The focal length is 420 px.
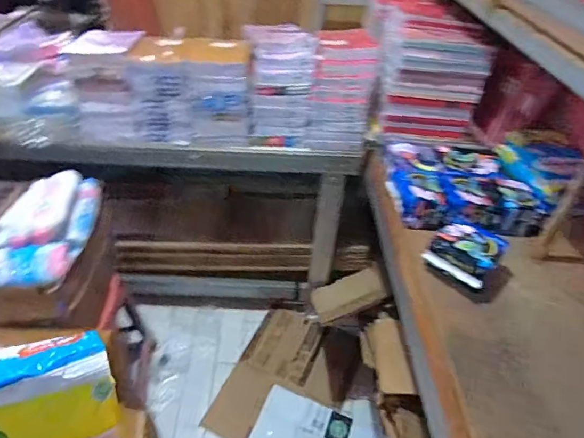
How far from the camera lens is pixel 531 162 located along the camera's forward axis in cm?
109.9

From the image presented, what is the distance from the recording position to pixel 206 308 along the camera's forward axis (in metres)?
1.797

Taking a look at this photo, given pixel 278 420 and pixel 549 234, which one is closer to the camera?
pixel 549 234

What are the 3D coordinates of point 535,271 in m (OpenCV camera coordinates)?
(0.517, 0.110, 0.914)

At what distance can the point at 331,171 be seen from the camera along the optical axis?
1348 mm

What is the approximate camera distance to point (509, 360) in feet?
2.659

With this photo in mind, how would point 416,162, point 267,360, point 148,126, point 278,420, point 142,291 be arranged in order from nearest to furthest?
point 416,162 → point 148,126 → point 278,420 → point 267,360 → point 142,291

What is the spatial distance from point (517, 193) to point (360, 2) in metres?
0.849

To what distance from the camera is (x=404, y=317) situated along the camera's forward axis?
888 millimetres

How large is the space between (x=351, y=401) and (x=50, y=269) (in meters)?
1.063

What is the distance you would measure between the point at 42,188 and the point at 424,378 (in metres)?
0.979

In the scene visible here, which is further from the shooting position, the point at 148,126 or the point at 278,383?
the point at 278,383

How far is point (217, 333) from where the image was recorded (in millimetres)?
1647

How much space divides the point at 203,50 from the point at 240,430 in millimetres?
1209

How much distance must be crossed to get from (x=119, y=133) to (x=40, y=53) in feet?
1.854

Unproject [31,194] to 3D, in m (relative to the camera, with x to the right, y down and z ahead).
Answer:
(-0.661, -0.062, 1.033)

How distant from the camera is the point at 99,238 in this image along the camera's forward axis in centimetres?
106.0

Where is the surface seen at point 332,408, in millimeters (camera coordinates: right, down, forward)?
(135, 636, 1449)

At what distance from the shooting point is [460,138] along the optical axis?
4.011 ft

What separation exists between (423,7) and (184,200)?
1142 millimetres

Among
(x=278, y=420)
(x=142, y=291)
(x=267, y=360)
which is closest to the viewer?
(x=278, y=420)

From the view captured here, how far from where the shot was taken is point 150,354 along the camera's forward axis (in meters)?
1.517

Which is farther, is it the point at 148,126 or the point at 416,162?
the point at 148,126
